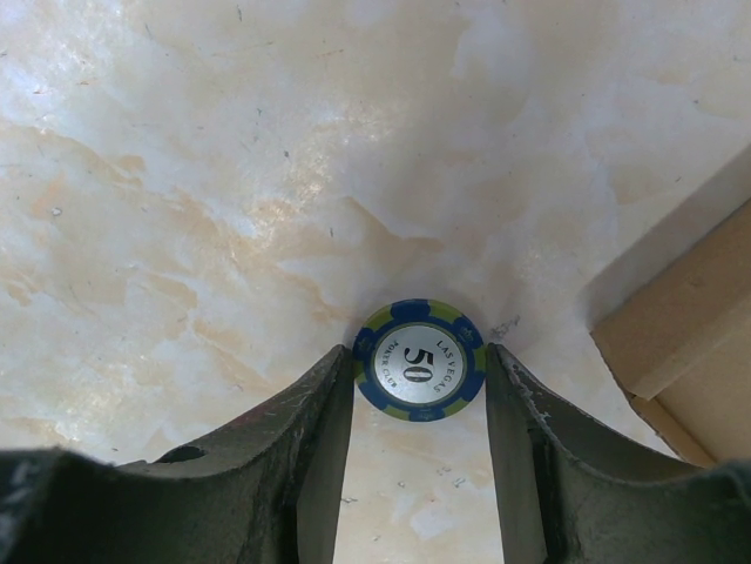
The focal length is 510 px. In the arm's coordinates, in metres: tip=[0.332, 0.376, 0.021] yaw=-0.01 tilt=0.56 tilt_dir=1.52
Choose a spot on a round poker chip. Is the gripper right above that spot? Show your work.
Round poker chip: at (418, 351)
Going straight down, the gripper lands at: (421, 355)
Error right in the image ≈ 0.000 m
Error up in the image ≈ 0.001 m
Image right, in the arm's axes = (cos(yaw), sin(yaw)) = (cos(-0.01), sin(-0.01)) = (1.000, -0.010)
Image up, in the arm's axes = (-sin(yaw), cos(yaw)) = (0.010, 1.000)
Move = error right × image right + error up × image up = 0.000 × (1.000, -0.010) + 0.001 × (0.010, 1.000) = (0.000, 0.001) m
Goal = tip + move = (0.332, 0.376) + (0.000, 0.001) = (0.332, 0.377) m
Length of the move = √(0.000² + 0.001²) = 0.001 m
Lined up (within 0.02 m)? 0.001 < 0.02, so yes
